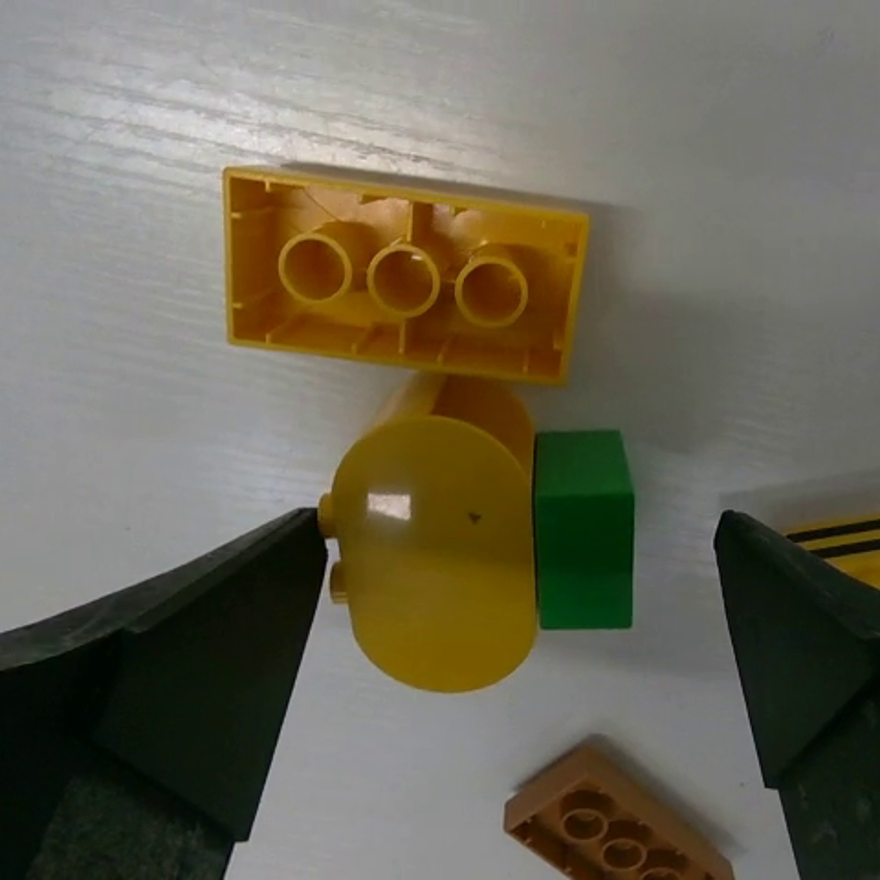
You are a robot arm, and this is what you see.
Prompt: To push the green lego at x=585, y=499 away from the yellow lego at x=439, y=283, which side of the green lego at x=585, y=499 does my hand go on, right or left, from the camera's view?
Response: Left.

Prompt: After turning the printed photo 180 degrees, which side of the yellow lego at x=439, y=283 is the green lego at x=585, y=499 on, left or right?
Response: Left.

